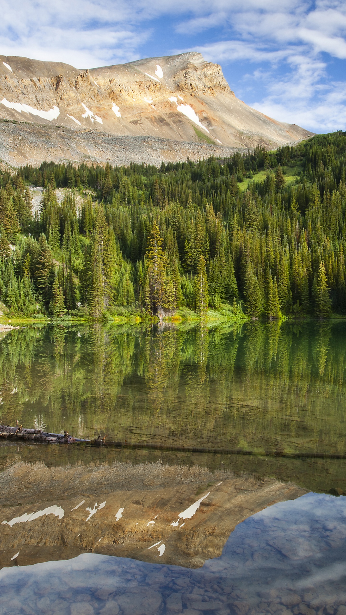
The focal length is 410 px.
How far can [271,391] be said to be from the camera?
20.0m

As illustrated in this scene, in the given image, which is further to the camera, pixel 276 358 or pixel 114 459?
pixel 276 358

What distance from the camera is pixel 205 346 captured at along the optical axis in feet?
129

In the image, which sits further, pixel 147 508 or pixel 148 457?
pixel 148 457

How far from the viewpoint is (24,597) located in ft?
20.9

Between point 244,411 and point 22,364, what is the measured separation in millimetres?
18376

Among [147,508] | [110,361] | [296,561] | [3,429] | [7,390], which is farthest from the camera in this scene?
[110,361]

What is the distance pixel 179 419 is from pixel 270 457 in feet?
14.7

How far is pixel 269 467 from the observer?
1088 centimetres

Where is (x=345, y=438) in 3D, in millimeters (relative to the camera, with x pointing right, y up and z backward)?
(5535, -4222, -13070)

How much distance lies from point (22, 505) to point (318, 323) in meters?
71.8

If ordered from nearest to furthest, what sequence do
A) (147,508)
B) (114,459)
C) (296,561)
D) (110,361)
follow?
(296,561) → (147,508) → (114,459) → (110,361)

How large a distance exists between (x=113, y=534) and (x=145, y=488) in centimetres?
182

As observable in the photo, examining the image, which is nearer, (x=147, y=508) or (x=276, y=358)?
(x=147, y=508)

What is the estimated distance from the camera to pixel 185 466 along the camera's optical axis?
11086 mm

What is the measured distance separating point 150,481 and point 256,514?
9.10 ft

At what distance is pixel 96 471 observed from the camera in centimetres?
1082

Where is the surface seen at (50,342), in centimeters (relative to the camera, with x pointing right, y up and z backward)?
(-1281, -369, -4262)

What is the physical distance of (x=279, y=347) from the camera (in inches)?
1497

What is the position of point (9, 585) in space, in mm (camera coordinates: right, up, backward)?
(-2661, -4511, -6605)

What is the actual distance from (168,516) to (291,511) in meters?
2.63

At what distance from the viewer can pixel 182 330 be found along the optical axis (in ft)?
202

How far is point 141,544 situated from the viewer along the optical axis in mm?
7711
